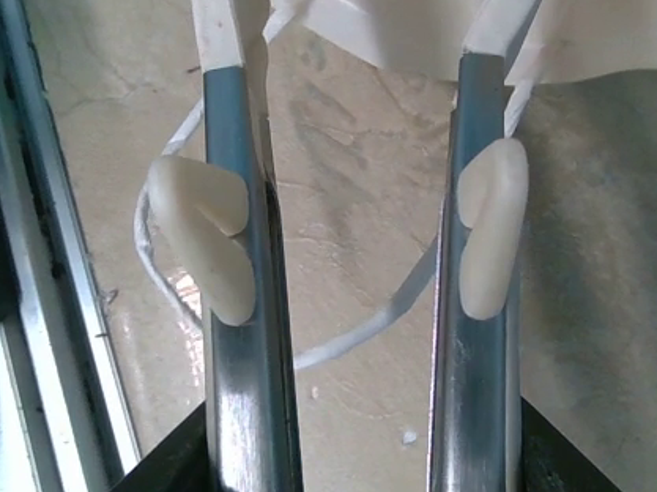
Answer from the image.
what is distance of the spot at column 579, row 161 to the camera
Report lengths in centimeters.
20.9 cm
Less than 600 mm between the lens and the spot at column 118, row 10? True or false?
True
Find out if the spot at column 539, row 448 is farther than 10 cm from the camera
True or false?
False
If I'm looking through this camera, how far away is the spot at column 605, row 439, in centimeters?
19.7 cm
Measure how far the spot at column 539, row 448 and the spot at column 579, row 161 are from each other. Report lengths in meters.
0.157 m
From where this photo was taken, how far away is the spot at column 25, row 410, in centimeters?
23.4 cm
